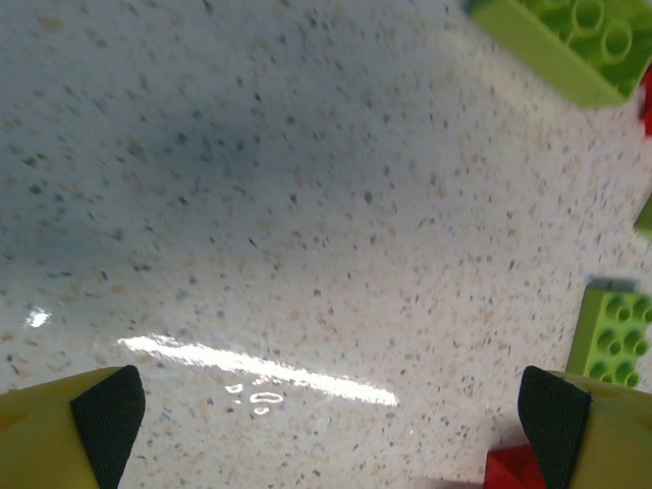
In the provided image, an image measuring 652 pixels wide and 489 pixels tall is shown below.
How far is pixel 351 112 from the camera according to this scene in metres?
0.14

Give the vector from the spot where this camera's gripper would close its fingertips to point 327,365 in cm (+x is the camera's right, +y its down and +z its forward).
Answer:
(-0.1, 1.3, 6.1)

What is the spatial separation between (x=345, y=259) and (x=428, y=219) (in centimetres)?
3.6

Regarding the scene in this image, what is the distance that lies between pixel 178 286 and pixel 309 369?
2.28 inches

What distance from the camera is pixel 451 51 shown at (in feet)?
0.47

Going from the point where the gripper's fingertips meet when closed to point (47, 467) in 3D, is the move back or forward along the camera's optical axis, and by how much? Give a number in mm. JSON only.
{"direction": "back", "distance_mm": 30}

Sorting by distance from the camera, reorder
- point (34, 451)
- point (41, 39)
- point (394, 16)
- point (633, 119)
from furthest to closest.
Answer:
point (633, 119) > point (394, 16) > point (41, 39) > point (34, 451)

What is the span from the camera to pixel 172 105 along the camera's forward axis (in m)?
0.12

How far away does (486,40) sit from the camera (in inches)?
5.78

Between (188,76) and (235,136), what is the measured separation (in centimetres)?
2.2

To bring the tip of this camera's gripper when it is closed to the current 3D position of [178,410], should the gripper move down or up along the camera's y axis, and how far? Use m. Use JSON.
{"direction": "down", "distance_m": 0.025}

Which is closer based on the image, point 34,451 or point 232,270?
point 34,451

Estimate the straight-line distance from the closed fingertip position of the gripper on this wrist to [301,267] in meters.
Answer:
0.06

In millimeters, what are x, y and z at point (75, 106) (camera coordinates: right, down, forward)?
(-74, -41, 116)

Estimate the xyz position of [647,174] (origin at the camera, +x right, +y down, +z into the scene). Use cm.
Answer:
(14.8, -3.2, 18.0)

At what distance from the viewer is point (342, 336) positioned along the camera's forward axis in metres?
0.15

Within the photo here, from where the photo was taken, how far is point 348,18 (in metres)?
0.13

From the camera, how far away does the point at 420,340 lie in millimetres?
164

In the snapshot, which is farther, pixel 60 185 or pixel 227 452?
pixel 227 452

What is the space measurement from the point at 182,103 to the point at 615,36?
152mm

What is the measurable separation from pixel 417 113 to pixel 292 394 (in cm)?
11.6

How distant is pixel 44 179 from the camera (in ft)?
0.39

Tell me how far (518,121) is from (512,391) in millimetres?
121

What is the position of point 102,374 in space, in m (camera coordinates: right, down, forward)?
(-0.048, 0.028, 0.084)

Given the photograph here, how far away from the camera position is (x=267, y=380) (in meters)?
0.15

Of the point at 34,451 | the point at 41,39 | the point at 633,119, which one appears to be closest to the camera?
the point at 34,451

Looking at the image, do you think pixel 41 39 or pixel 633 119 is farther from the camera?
pixel 633 119
